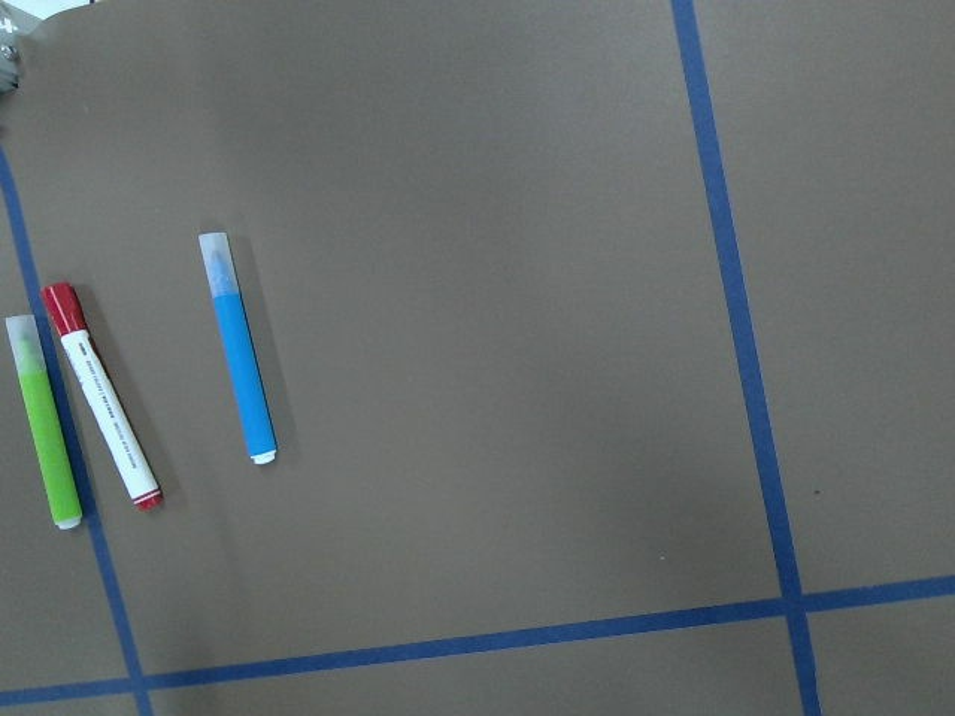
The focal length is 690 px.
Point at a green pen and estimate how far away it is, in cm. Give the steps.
Position in the image: (21, 327)
Endpoints: (18, 316), (70, 526)
Apparent span = √((70 − 18)² + (526 − 316)²) = 216 px
True span ≈ 13.2 cm
Distance = focal length × true span ÷ apparent span = 690 × 13.2 ÷ 216 = 42.2 cm
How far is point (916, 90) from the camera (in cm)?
32.2
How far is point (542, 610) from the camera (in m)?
0.38
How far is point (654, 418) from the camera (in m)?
0.36
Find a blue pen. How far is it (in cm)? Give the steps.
Position in the image: (220, 272)
Endpoints: (211, 233), (265, 463)
Apparent span = √((265 − 211)² + (463 − 233)²) = 236 px
True span ≈ 13.3 cm
Distance = focal length × true span ÷ apparent span = 690 × 13.3 ÷ 236 = 38.9 cm
